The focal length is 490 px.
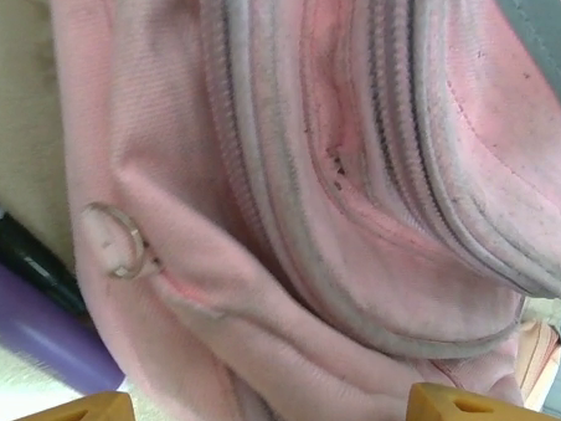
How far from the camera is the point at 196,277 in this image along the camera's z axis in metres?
0.084

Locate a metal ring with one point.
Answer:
(117, 241)

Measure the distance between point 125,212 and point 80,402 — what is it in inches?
1.35

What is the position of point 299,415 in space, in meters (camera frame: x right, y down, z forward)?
(0.004, 0.038, 0.088)

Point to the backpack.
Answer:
(366, 185)

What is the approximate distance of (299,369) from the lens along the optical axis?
0.087 meters

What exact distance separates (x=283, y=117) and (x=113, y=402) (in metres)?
0.057

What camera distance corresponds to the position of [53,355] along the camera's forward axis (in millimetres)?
114

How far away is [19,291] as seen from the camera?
0.354ft

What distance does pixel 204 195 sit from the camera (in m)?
0.089

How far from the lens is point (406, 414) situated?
0.312 ft

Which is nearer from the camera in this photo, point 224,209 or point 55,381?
point 224,209

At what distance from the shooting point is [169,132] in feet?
0.277

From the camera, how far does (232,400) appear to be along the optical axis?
9.2 cm

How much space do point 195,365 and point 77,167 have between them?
0.142ft

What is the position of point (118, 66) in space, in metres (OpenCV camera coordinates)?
(-0.027, -0.024, 0.080)

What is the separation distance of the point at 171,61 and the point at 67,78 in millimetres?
20

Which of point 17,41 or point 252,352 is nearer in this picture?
point 252,352
